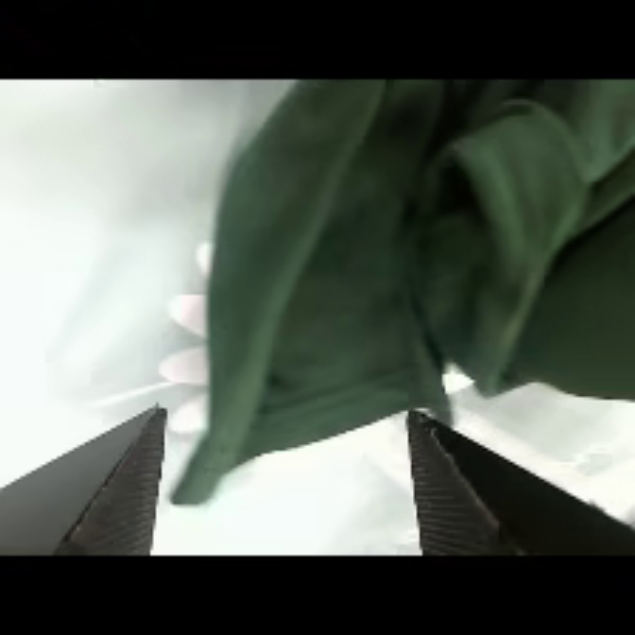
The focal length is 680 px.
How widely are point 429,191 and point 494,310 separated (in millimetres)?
53

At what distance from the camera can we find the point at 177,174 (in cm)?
20.9

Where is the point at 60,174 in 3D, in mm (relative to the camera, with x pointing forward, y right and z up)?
(191, -66, 43)

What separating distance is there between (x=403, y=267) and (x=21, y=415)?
0.472 feet

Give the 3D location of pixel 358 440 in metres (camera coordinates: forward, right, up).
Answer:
(0.283, 0.026, -0.047)

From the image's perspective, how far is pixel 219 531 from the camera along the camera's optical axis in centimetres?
25.8

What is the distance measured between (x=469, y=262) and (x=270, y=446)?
0.102 metres

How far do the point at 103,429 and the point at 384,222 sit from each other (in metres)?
0.122

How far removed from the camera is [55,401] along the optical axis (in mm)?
208

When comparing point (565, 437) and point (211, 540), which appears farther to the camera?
point (565, 437)

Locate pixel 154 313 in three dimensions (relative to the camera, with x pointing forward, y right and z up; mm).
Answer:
(218, -45, 5)

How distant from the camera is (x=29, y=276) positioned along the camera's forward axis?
0.637ft

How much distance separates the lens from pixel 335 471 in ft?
0.923

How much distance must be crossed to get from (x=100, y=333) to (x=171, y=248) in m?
0.034

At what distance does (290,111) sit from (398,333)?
0.310 ft

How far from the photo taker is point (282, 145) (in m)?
0.219

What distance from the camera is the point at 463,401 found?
31.2 cm

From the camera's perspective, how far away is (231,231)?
221mm

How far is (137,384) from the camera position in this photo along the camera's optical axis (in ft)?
0.727

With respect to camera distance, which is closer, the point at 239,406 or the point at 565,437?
the point at 239,406

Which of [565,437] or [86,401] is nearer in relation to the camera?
[86,401]
